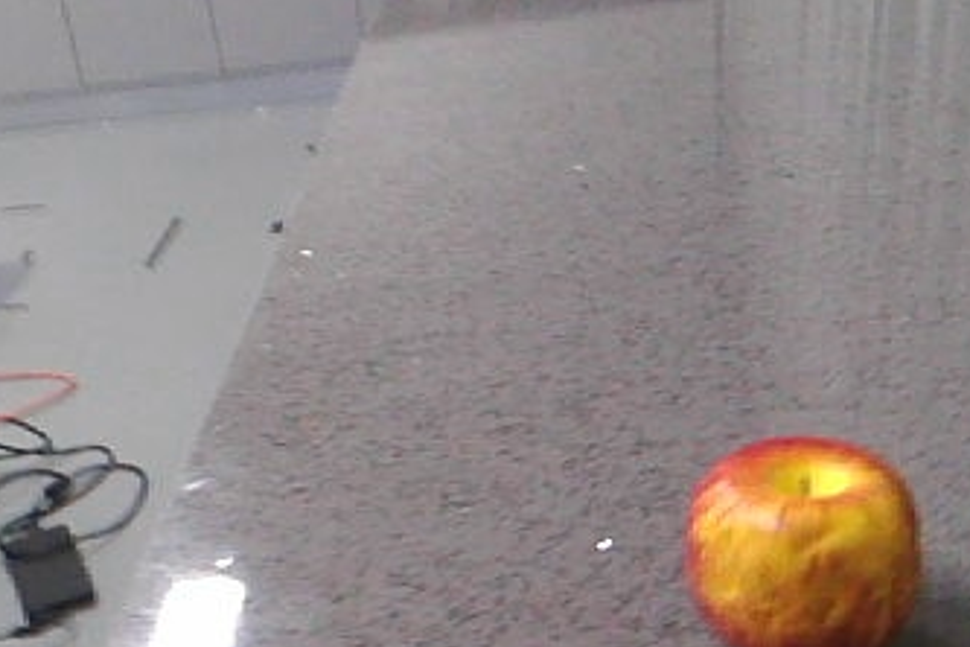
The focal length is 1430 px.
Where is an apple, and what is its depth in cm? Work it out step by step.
Pixel: (799, 520)
Opposite edges: (685, 558), (919, 558)
Span in the image = 919 - 685 = 234 px
Physical span ≈ 7.0 cm
Distance from the camera = focal length * physical span / span in the image = 1430 * 7.0 / 234 = 42.8 cm
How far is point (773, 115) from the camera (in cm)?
94.3
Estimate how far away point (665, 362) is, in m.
0.668
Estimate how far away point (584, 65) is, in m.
1.106
